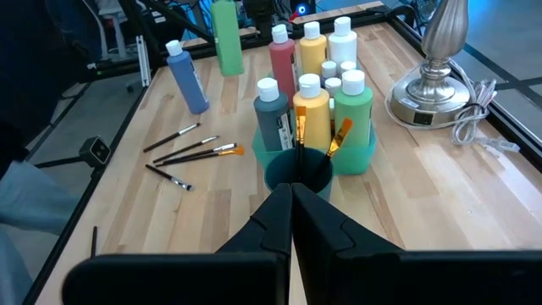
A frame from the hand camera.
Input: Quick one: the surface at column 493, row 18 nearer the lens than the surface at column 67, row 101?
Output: Yes
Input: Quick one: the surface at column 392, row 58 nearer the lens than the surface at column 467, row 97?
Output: No
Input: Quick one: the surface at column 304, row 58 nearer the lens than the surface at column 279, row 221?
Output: No
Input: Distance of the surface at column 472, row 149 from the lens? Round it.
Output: 0.43 m
